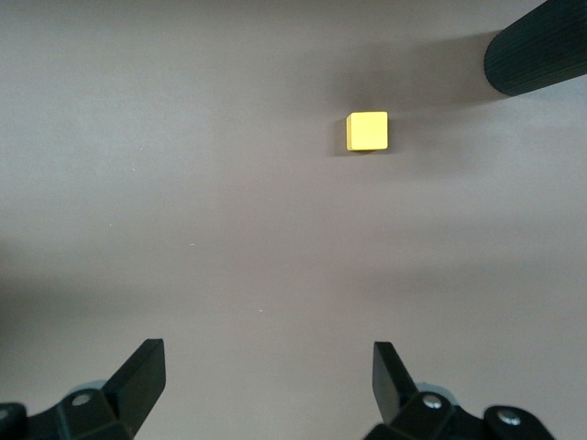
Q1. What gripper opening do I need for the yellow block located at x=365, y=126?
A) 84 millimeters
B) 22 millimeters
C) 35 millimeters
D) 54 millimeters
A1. D

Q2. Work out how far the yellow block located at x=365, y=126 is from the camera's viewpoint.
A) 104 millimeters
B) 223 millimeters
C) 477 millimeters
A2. C

